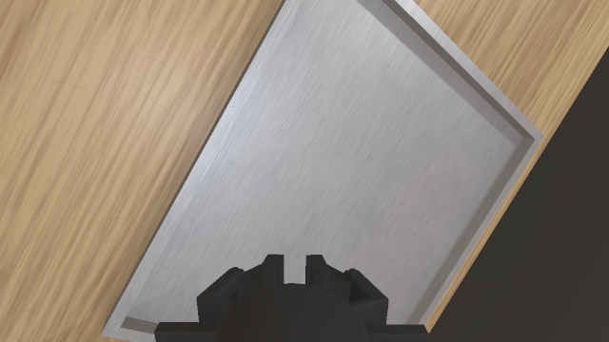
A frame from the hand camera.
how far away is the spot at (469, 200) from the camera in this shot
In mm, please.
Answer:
about 267 mm
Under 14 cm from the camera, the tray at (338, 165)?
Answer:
nope
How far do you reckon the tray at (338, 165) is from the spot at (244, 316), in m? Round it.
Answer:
about 0.13 m
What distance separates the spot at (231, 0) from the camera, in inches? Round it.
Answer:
about 7 in
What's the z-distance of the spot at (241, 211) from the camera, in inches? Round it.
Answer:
about 8 in
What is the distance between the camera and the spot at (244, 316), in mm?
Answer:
about 104 mm
